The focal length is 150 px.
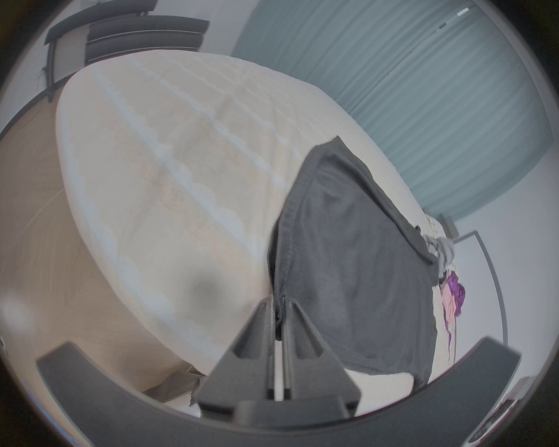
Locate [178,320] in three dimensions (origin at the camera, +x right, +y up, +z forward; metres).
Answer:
(-0.060, -0.058, 0.071)

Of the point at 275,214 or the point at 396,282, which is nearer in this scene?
the point at 275,214

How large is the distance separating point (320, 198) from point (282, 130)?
0.134m

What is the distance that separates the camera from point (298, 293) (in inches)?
4.35

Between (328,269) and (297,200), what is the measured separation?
0.249 ft

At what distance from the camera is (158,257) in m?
0.079

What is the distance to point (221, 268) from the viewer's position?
97mm

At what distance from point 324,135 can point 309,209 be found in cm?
25.7

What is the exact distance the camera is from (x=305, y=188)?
0.565ft

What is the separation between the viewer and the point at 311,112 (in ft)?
1.199

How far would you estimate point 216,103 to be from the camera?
6.55 inches

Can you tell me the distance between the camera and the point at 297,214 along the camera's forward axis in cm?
14.5

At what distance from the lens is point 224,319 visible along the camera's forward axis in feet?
0.271

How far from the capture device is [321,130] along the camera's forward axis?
0.323 m

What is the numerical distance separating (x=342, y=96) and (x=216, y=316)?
174.9 cm

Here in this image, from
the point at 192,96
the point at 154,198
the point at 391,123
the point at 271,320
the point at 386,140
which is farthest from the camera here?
the point at 386,140

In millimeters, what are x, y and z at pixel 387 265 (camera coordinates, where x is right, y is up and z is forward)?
(178, -68, 210)

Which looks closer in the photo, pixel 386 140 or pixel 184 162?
pixel 184 162

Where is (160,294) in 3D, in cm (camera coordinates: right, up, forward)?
(-7.1, -4.3, 7.2)

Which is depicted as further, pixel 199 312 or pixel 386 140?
pixel 386 140

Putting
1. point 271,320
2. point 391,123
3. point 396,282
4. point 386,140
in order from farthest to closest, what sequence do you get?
point 386,140 → point 391,123 → point 396,282 → point 271,320

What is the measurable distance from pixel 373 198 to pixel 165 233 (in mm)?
348

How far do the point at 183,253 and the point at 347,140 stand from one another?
1.707 feet
